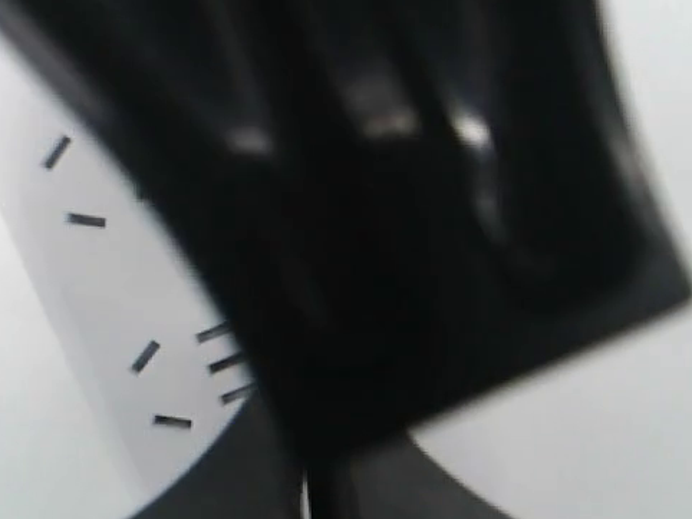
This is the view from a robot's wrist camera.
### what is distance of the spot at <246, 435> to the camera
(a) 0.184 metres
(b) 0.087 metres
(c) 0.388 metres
(b)

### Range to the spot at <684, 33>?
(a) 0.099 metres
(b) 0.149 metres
(b)

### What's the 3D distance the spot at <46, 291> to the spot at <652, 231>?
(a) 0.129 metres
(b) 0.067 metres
(a)

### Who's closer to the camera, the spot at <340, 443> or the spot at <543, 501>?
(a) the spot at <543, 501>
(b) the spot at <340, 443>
(b)

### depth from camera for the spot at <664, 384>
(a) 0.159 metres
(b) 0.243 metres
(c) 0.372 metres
(a)

